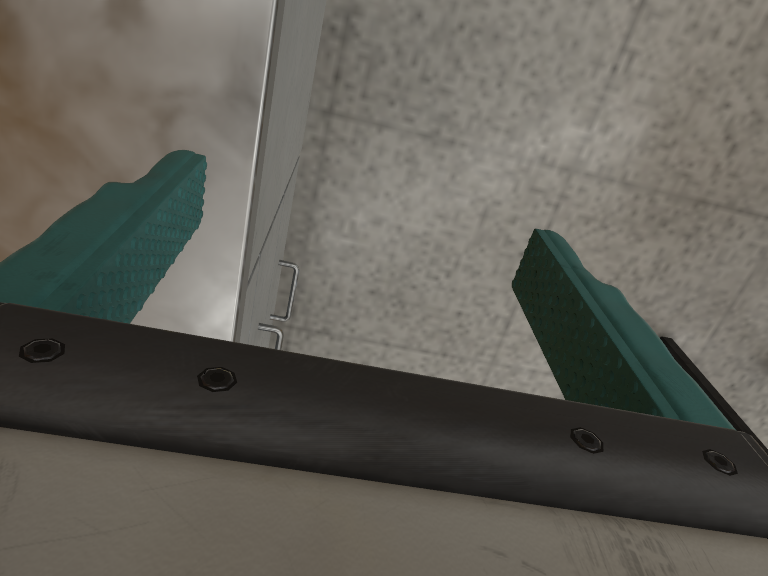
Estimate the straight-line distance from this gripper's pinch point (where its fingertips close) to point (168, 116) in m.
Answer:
0.244

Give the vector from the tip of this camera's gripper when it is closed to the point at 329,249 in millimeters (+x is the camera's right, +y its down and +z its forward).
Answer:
(-137, -79, 1217)

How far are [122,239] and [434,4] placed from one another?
1.186 metres

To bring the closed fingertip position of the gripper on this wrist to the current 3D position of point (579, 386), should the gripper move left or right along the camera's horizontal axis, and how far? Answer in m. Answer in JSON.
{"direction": "right", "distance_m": 0.055}

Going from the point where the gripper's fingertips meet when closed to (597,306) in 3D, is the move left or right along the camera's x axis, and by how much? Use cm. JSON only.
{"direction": "right", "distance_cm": 6.1}

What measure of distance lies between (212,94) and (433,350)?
1.278 meters

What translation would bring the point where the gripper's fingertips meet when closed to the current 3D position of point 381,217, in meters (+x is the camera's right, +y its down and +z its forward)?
(-0.001, -0.157, 1.178)

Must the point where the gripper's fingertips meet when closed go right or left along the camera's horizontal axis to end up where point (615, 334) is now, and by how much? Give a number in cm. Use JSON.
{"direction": "right", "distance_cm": 6.1}

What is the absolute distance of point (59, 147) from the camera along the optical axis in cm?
37.0

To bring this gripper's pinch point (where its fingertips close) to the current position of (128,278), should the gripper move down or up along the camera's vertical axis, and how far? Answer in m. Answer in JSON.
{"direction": "down", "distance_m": 0.019}

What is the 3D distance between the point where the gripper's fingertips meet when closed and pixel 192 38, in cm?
23.6

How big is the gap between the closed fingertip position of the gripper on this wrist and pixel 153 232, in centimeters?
7.5

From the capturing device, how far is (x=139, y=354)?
0.068 m

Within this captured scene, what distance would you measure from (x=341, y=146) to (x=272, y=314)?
0.431 m

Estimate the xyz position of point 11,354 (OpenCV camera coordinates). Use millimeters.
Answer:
(-44, 8, 63)

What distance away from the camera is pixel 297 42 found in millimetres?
668

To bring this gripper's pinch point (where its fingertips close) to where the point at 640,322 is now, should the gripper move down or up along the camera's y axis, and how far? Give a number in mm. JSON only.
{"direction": "down", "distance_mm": 30}

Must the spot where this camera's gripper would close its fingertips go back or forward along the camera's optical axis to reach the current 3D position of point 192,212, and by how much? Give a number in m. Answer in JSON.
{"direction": "back", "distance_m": 0.020}

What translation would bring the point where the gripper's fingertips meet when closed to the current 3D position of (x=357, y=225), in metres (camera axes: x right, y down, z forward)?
(-0.063, -0.138, 1.187)

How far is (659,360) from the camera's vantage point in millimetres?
123
